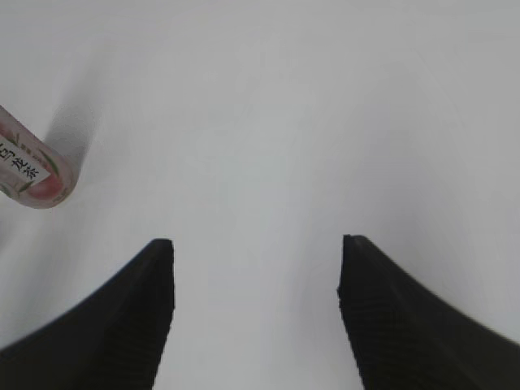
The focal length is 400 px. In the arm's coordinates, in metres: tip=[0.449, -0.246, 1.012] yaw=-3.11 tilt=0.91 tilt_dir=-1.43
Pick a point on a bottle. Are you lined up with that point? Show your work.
Bottle: pixel (38, 178)
Spot straight below the gripper: (295, 341)
Offset right in the picture ≈ -0.252 m
Offset up in the picture ≈ 0.159 m
Picture right, in the arm's axes = (cos(yaw), sin(yaw)) = (cos(-3.11), sin(-3.11)) = (-1.000, -0.032)
Picture up, in the arm's axes = (-sin(yaw), cos(yaw)) = (0.032, -1.000)
Move = offset right × picture right + offset up × picture up = -0.252 × (-1.000, -0.032) + 0.159 × (0.032, -1.000) = (0.257, -0.151) m
Goal = tip + move = (0.449, -0.246) + (0.257, -0.151) = (0.706, -0.397) m
Length of the move = √(0.257² + (-0.151)²) = 0.298 m
Lined up (within 0.02 m)? 0.298 ≥ 0.02, so no
